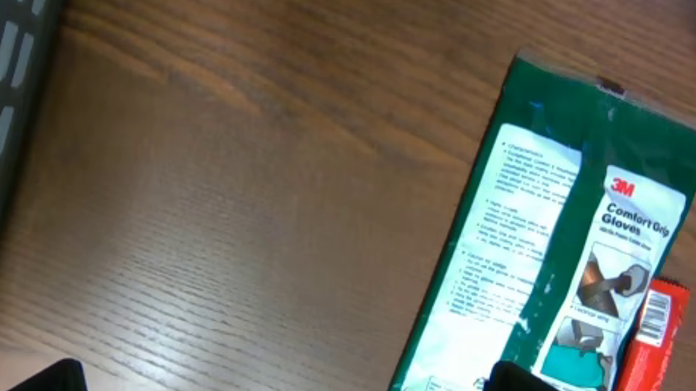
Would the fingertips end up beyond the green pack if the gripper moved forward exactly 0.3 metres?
yes
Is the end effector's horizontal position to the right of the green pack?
no
